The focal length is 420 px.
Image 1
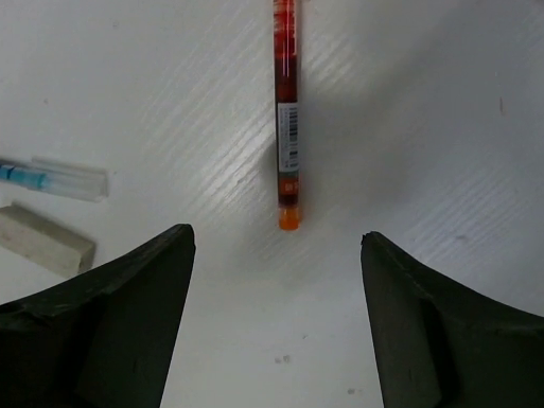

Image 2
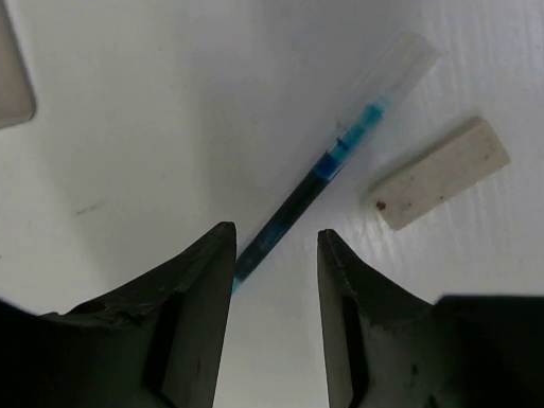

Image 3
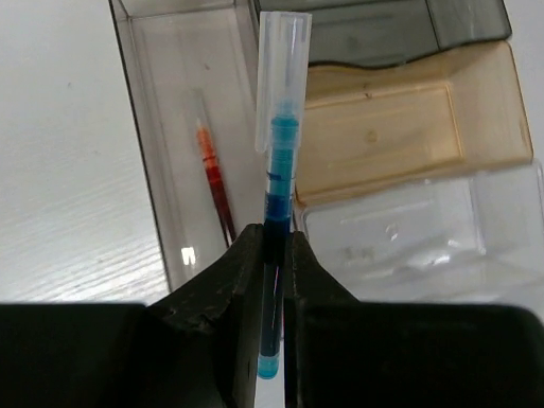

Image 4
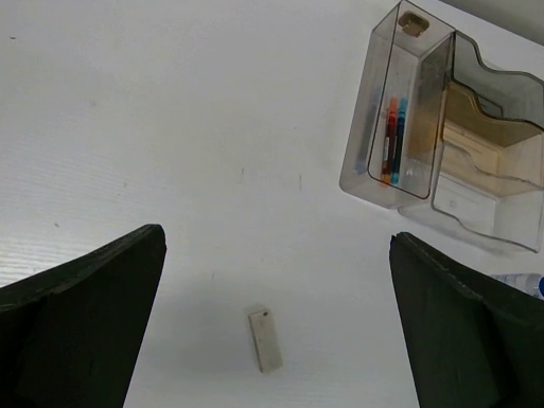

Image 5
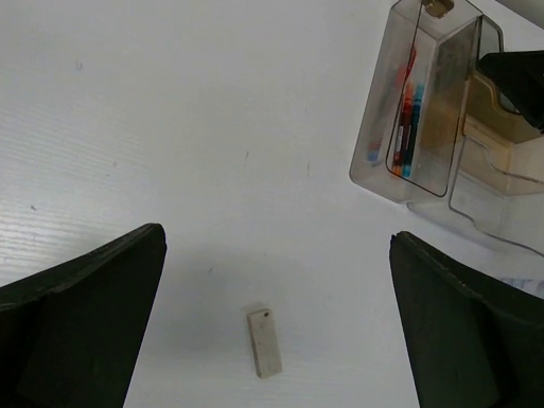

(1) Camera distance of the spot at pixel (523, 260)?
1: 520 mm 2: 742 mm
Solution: 1: 520 mm
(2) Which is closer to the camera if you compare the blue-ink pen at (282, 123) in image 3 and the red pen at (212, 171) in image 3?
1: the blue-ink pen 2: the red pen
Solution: 1: the blue-ink pen
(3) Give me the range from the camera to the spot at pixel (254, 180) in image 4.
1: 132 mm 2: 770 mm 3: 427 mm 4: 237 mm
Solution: 3: 427 mm
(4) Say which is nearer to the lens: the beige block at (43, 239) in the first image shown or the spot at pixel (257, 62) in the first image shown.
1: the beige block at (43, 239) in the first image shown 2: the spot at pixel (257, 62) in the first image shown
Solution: 2: the spot at pixel (257, 62) in the first image shown
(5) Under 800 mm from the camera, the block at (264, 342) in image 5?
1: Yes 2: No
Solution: 1: Yes
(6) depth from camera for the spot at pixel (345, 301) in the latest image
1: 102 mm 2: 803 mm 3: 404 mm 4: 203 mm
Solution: 3: 404 mm
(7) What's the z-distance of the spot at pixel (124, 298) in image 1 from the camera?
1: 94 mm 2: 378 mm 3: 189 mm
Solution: 1: 94 mm
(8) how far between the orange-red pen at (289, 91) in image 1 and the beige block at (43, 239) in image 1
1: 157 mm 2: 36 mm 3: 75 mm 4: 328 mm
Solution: 1: 157 mm
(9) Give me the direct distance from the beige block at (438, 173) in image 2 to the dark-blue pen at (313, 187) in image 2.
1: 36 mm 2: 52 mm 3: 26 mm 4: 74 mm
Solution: 2: 52 mm
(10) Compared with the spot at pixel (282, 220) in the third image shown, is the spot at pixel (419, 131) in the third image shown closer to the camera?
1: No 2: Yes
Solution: 1: No
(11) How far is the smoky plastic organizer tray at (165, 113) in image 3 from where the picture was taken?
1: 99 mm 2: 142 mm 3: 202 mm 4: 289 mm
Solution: 4: 289 mm
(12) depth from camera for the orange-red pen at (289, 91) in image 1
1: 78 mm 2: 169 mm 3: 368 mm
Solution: 2: 169 mm
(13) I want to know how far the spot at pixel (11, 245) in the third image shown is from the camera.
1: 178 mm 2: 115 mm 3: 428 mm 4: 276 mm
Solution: 4: 276 mm
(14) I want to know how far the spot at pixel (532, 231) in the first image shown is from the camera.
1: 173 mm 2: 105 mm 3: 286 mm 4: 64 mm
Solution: 1: 173 mm
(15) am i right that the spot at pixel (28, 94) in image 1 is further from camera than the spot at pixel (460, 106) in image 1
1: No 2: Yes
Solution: 2: Yes
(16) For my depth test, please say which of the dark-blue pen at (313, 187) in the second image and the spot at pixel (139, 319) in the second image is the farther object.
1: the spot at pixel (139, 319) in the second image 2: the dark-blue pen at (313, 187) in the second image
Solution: 2: the dark-blue pen at (313, 187) in the second image
